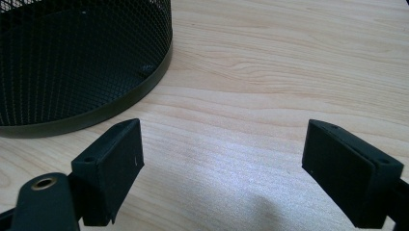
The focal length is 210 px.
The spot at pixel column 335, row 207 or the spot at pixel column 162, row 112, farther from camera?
spot at pixel column 162, row 112
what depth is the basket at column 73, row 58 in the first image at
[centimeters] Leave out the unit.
11.2
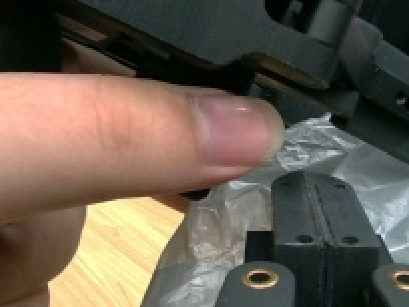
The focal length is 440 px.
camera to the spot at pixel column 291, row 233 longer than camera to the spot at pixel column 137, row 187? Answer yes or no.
yes
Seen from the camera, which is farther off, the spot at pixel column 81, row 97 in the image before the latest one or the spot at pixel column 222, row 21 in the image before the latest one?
spot at pixel column 222, row 21 in the image before the latest one
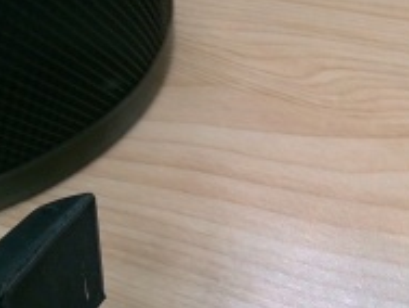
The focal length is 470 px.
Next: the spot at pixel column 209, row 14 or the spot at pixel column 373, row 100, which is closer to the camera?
spot at pixel column 373, row 100
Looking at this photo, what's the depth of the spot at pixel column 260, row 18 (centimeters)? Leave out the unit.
21.9
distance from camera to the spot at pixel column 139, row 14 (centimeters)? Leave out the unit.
16.0
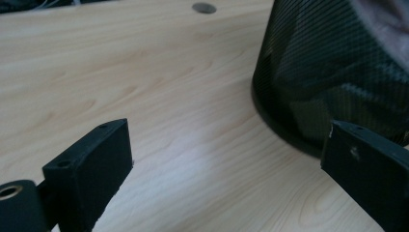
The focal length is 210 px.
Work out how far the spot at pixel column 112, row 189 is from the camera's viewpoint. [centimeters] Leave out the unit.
7.8
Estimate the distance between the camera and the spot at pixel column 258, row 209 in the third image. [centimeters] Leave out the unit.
15.1
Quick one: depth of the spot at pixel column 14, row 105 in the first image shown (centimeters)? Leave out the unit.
11.6
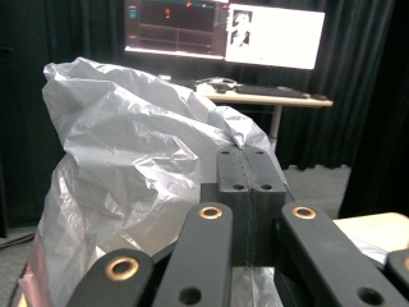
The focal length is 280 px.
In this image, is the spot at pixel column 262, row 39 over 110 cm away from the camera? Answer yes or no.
yes
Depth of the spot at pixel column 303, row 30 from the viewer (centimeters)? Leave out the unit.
169.3
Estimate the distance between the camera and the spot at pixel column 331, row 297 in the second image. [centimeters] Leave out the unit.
9.2
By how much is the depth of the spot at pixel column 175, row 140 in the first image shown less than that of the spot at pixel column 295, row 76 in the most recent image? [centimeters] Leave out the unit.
196.3
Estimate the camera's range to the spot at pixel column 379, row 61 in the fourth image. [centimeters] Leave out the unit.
14.3
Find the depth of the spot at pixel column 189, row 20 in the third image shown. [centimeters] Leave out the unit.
22.0
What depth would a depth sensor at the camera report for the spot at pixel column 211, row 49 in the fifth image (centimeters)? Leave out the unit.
171.4
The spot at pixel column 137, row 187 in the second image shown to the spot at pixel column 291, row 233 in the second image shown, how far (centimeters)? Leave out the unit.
4.3
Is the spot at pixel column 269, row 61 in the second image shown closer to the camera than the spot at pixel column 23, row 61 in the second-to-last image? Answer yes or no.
yes
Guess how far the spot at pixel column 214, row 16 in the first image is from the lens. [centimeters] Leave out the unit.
24.2
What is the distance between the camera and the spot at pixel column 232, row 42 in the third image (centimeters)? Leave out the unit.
20.8
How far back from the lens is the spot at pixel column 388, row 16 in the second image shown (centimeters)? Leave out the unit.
146.4
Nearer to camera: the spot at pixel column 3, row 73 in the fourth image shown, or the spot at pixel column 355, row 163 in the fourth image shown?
spot at pixel column 355, row 163 in the fourth image shown
